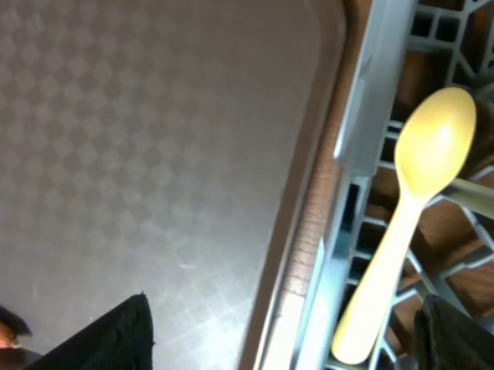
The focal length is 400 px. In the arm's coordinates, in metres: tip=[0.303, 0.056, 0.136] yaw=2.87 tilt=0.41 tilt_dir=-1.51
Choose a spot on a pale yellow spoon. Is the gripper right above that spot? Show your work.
Pale yellow spoon: at (433, 145)
Where the gripper would land: (314, 230)
Offset right in the picture ≈ 0.056 m
Offset up in the picture ≈ 0.048 m
Picture right, in the arm's axes = (cos(yaw), sin(yaw)) = (cos(2.87), sin(2.87)) = (-0.963, 0.268)
Picture up, in the arm's axes = (-sin(yaw), cos(yaw)) = (-0.268, -0.963)
Move = offset right × picture right + offset up × picture up = 0.056 × (-0.963, 0.268) + 0.048 × (-0.268, -0.963) = (-0.067, -0.031) m
Target = tip + move = (0.303, 0.056) + (-0.067, -0.031) = (0.236, 0.025) m
Distance to move = √((-0.067)² + (-0.031)²) = 0.074 m
Lined up (within 0.02 m)? 0.074 ≥ 0.02, so no
